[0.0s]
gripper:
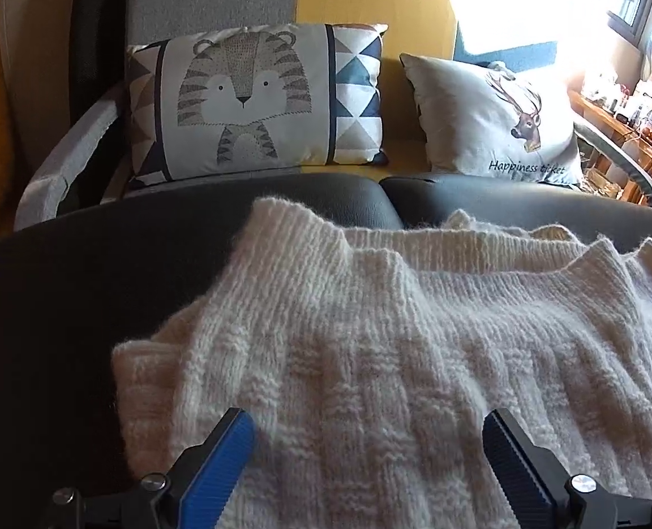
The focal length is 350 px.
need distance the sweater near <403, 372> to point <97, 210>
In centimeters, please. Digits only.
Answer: 29.5
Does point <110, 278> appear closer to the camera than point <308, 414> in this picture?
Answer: No
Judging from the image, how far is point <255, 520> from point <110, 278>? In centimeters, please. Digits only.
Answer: 19.2
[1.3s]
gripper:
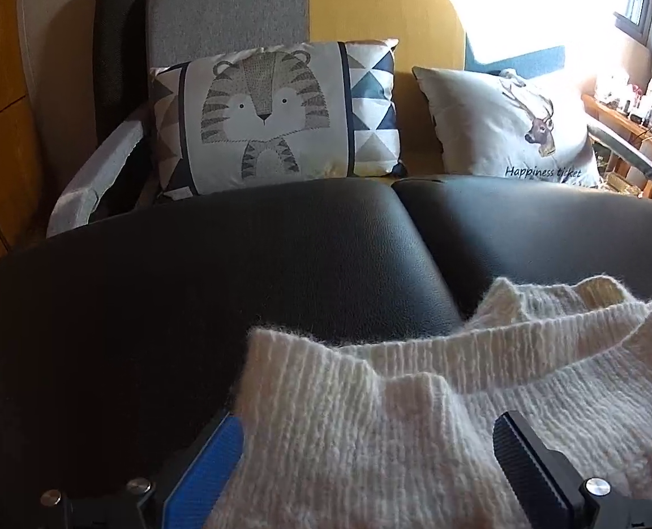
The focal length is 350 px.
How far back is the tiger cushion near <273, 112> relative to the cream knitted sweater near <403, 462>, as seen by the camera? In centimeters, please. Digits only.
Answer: 51.3
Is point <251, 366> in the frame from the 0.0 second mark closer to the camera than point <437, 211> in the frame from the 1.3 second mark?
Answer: Yes
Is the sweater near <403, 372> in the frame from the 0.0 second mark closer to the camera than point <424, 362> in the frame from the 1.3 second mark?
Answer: Yes
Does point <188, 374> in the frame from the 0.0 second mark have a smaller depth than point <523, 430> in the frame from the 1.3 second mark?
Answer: No
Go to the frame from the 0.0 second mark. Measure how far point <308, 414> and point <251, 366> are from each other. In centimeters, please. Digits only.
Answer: 3.0
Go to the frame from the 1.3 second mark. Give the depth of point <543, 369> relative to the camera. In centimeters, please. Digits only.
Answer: 13.4
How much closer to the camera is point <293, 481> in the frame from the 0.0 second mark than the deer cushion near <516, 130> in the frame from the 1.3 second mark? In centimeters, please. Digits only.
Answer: 54.7
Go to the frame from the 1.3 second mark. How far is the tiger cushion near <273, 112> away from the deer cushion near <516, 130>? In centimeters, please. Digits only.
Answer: 51.5
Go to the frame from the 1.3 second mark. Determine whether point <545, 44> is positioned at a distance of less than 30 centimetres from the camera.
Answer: No
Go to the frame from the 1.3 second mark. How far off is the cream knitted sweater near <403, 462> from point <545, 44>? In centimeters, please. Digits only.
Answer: 110.2
